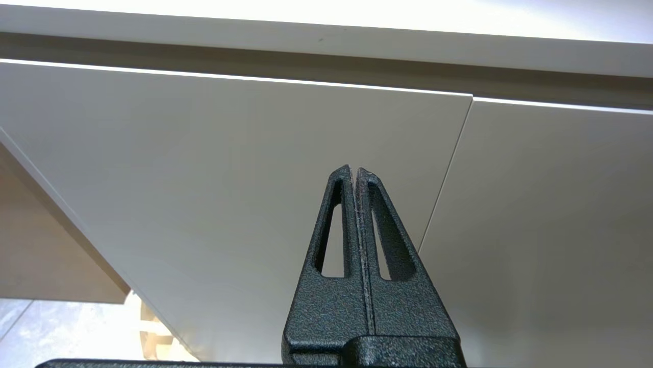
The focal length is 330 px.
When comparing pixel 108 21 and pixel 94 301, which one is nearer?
pixel 108 21

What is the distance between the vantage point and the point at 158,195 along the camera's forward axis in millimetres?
473

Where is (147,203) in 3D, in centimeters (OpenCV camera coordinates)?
(-26.8, 2.2, 49.2)

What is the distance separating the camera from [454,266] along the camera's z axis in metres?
0.468

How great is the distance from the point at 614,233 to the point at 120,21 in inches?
21.57

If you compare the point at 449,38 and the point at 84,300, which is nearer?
the point at 449,38

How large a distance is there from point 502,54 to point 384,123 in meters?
0.111

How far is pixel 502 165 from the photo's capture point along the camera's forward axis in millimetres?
327

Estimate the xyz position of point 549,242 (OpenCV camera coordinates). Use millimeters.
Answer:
(268, 65, 396)

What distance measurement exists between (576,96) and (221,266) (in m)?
0.558

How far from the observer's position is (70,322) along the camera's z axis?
103.1 cm

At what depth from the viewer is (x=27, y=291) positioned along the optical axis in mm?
1037

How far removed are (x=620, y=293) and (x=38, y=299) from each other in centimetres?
150.5

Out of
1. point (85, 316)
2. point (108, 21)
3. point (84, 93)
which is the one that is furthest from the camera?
point (85, 316)

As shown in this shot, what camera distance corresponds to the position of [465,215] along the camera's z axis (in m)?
0.389

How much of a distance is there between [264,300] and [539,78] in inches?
23.47

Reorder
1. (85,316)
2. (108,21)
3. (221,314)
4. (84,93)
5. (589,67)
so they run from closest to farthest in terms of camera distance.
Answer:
(589,67)
(108,21)
(84,93)
(221,314)
(85,316)

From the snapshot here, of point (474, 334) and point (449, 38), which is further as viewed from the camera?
point (474, 334)

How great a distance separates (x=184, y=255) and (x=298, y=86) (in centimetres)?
42.7

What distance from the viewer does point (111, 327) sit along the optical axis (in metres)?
0.990

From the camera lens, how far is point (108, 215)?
1.767 ft

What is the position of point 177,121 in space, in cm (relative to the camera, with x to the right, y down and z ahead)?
(-16.5, -7.4, 36.4)

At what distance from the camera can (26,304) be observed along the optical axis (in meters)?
1.073
